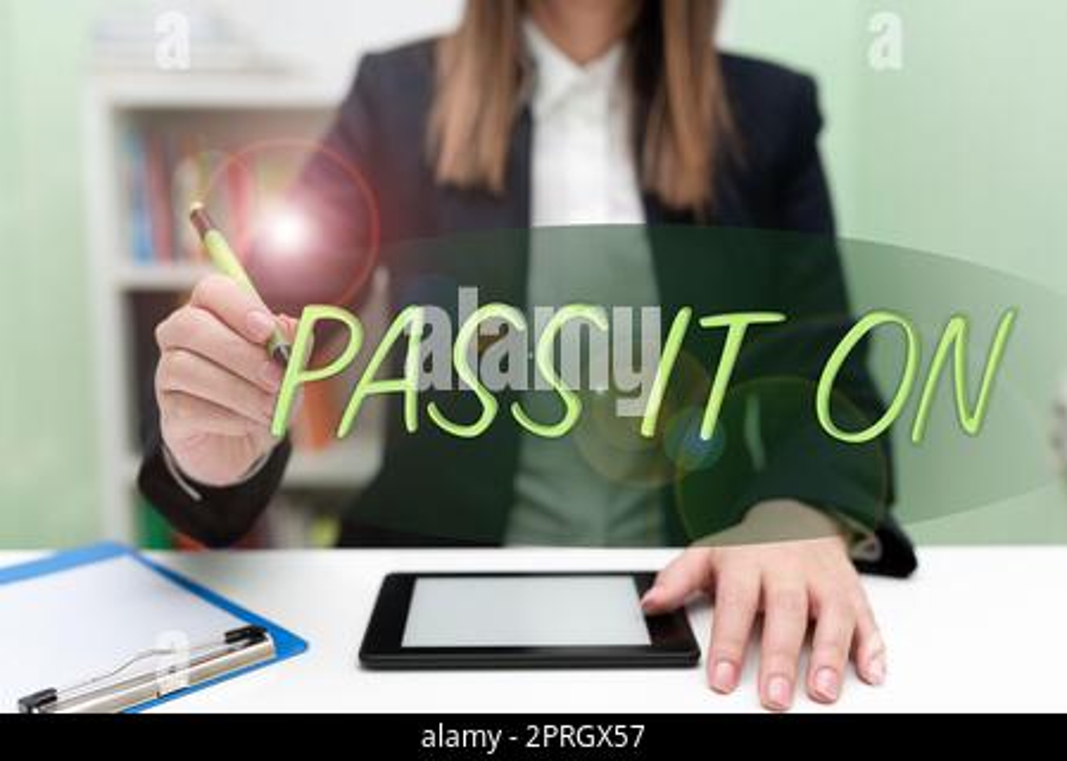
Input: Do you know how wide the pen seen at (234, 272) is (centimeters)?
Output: For the pen seen at (234, 272), the width is 1 cm.
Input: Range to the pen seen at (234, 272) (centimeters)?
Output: The estimated depth of the pen seen at (234, 272) from the camera is 79 cm.
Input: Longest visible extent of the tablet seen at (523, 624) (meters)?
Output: At its longest, the tablet seen at (523, 624) measures roughly 0.17 m.
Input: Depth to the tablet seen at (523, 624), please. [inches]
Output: The camera is separated from the tablet seen at (523, 624) by 32 in.
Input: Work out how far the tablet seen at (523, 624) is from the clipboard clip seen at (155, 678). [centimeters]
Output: Measured in 3D, the distance from the tablet seen at (523, 624) to the clipboard clip seen at (155, 678) is 20 cm.
